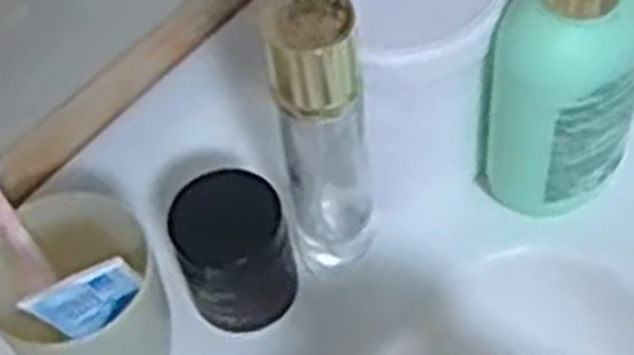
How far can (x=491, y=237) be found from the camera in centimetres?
65.9

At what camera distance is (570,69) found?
533 mm

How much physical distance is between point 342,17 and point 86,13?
17.6 centimetres

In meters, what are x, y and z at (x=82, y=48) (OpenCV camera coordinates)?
(-0.121, -0.067, 0.624)

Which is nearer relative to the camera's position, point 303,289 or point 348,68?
point 348,68

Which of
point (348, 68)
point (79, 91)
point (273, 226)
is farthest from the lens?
point (79, 91)

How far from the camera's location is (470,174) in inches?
25.45

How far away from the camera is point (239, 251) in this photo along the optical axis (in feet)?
1.91

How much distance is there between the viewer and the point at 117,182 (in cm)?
66.8

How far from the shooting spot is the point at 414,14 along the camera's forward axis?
0.58 meters

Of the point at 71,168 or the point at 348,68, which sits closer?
the point at 348,68

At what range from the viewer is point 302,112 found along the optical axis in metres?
0.52

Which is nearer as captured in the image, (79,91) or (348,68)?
(348,68)

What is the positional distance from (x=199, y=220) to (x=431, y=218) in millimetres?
134

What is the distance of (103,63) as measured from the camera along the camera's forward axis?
0.65 m

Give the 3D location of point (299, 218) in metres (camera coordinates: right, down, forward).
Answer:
(-0.009, 0.022, 0.636)

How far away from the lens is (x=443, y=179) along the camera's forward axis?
644 millimetres

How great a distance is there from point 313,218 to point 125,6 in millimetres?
149

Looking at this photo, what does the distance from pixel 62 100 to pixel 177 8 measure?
84mm

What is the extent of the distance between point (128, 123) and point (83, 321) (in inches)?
7.77

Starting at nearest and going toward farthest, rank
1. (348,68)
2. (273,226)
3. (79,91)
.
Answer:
(348,68) < (273,226) < (79,91)

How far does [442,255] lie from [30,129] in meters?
0.23

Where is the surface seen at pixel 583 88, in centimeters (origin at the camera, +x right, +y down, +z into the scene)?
(12.3, -4.1, 53.8)
